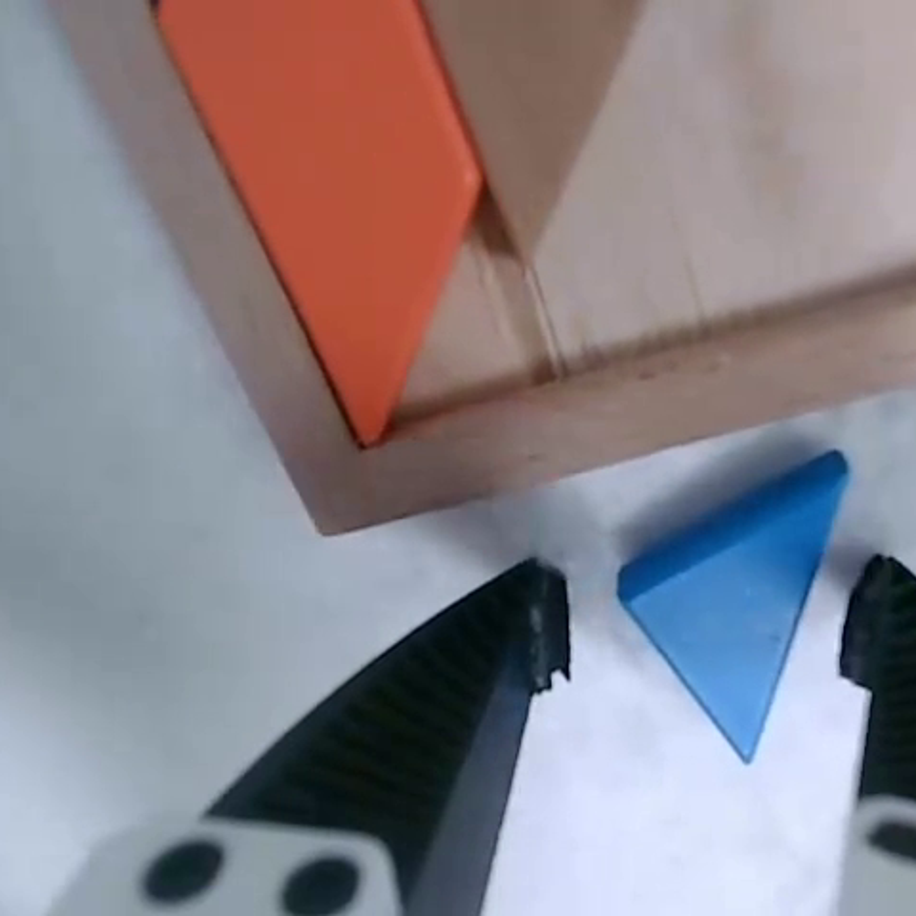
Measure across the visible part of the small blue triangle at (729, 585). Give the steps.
Real span ≈ 2.4 cm
Opposite edges: (639, 553), (801, 610)
Apparent span = sqrt((801 - 639)^2 + (610 - 553)^2) = 172 px
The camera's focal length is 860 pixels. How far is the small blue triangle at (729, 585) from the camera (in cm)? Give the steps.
Distance = focal length * real span / apparent span = 860 * 2.4 / 172 = 12.0 cm
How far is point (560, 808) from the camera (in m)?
0.14
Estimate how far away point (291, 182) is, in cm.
9.5
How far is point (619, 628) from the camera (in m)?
0.13
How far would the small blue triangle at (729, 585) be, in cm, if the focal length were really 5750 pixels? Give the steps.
Distance = focal length * real span / apparent span = 5750 * 2.4 / 172 = 80.2 cm
